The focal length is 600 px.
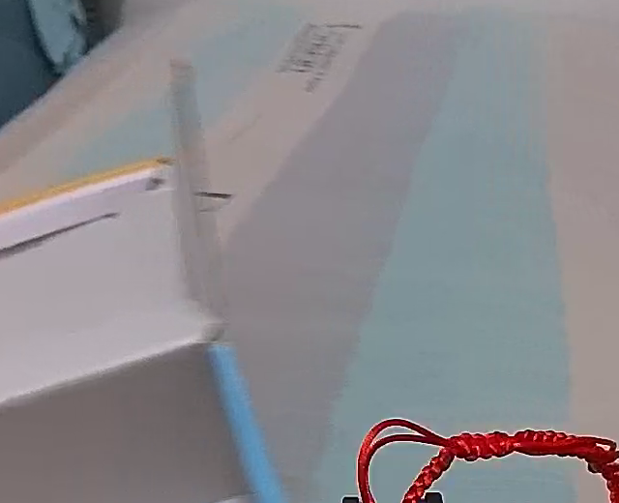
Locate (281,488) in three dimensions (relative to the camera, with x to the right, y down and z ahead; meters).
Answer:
(-0.017, 0.130, 0.312)

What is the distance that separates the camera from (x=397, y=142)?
0.697m

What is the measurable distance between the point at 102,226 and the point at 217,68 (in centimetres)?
59.1

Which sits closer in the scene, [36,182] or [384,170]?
[384,170]

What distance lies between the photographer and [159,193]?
1.507ft

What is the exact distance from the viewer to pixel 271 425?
0.351m

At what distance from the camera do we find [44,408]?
231 mm

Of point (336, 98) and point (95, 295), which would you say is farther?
point (336, 98)

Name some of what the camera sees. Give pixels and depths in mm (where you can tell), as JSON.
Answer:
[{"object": "red braided bracelet", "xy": [528, 447]}, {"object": "open white box", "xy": [25, 439], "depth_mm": 235}]

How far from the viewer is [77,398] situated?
0.768 feet

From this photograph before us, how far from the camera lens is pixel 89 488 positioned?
0.264 m

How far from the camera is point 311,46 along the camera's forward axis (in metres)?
0.993

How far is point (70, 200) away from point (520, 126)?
21.50 inches

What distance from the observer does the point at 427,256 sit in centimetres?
49.7

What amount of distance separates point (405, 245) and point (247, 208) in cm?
16.9

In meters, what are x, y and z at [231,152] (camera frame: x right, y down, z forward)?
(-0.095, -0.122, 0.713)

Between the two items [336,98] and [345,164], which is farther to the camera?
[336,98]

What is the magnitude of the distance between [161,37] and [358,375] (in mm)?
937
